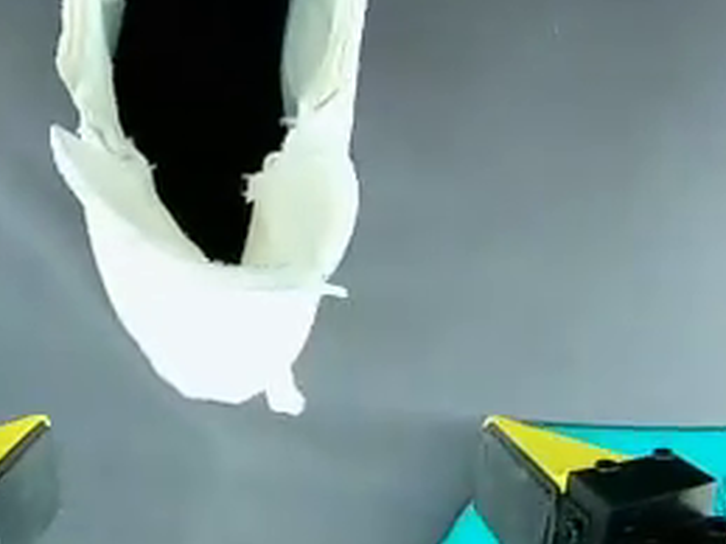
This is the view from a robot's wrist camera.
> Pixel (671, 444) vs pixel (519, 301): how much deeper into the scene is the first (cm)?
6.5cm
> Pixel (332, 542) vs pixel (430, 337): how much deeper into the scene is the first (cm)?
10.4cm
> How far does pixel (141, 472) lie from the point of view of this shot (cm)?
36.1cm
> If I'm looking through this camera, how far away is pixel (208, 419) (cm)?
33.4cm
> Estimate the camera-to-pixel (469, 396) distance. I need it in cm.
33.8cm
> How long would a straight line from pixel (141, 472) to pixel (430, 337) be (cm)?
21.1cm
